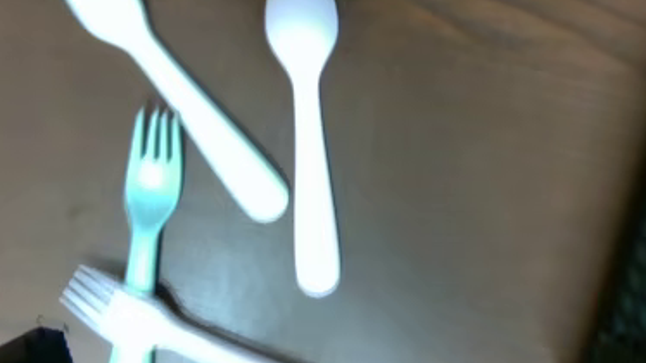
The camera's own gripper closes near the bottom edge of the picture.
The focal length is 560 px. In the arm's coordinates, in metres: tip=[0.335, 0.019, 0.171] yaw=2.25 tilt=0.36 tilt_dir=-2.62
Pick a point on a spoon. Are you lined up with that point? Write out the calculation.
Spoon: pixel (299, 14)
Going straight down, the gripper lands at: (301, 193)
Offset right in the picture ≈ -0.002 m
Offset up in the picture ≈ 0.085 m
Picture right, in the arm's axes = (cos(yaw), sin(yaw)) = (cos(2.25), sin(2.25)) = (-0.628, 0.778)
Picture up, in the arm's axes = (-sin(yaw), cos(yaw)) = (-0.778, -0.628)
Move = offset right × picture right + offset up × picture up = -0.002 × (-0.628, 0.778) + 0.085 × (-0.778, -0.628) = (-0.065, -0.055) m
Goal = tip + move = (0.335, 0.019) + (-0.065, -0.055) = (0.270, -0.036) m
Distance to move = √((-0.065)² + (-0.055)²) = 0.085 m
Lined up (within 0.02 m)? 0.085 ≥ 0.02, so no
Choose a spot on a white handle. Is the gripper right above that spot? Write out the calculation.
White handle: pixel (254, 184)
Going straight down, the gripper lands at: (301, 193)
Offset right in the picture ≈ -0.023 m
Offset up in the picture ≈ 0.005 m
Picture right, in the arm's axes = (cos(yaw), sin(yaw)) = (cos(2.25), sin(2.25)) = (-0.628, 0.778)
Picture up, in the arm's axes = (-sin(yaw), cos(yaw)) = (-0.778, -0.628)
Move = offset right × picture right + offset up × picture up = -0.023 × (-0.628, 0.778) + 0.005 × (-0.778, -0.628) = (0.011, -0.021) m
Goal = tip + move = (0.335, 0.019) + (0.011, -0.021) = (0.346, -0.002) m
Distance to move = √(0.011² + (-0.021)²) = 0.024 m
Lined up (within 0.02 m)? 0.024 ≥ 0.02, so no
